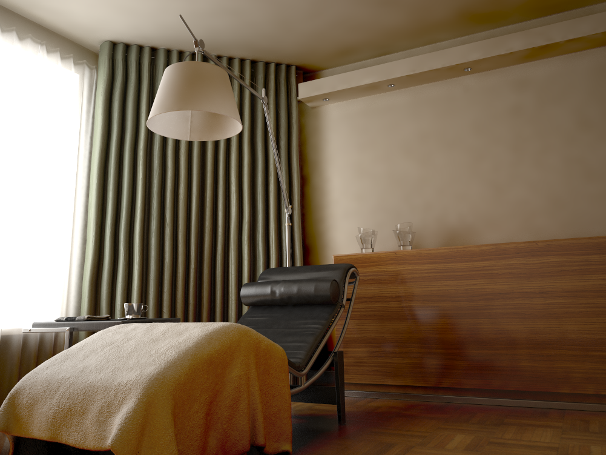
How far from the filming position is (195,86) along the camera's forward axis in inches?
92.9

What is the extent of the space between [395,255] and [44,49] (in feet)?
8.78

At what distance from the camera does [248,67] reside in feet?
13.5

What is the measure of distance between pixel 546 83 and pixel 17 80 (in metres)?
3.45

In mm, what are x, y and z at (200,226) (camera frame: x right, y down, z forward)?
(-749, -11, 3927)

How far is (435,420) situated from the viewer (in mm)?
2741

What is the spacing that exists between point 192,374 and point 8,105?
2.38 meters

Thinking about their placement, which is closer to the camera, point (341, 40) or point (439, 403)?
point (439, 403)

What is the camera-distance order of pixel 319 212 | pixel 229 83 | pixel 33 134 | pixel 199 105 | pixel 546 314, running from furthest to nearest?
1. pixel 319 212
2. pixel 33 134
3. pixel 546 314
4. pixel 229 83
5. pixel 199 105

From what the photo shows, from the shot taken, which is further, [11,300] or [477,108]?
[477,108]

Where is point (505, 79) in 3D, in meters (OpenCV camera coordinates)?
(1.42, -1.04, 3.68)

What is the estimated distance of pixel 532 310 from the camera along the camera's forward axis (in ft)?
10.0

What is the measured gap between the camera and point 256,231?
3.99 meters

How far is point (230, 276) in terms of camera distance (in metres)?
3.91

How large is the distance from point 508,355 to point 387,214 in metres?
1.31

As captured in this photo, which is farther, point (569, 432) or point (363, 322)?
point (363, 322)

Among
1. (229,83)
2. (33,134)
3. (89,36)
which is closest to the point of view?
(229,83)

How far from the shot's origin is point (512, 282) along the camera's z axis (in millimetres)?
3114

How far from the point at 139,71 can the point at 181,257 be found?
4.70 feet

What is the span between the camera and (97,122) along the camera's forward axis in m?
3.72

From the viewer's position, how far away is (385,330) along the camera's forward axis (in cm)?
343

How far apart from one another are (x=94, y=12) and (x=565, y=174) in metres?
3.24

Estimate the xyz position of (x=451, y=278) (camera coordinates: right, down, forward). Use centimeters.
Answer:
(90, 30, 327)
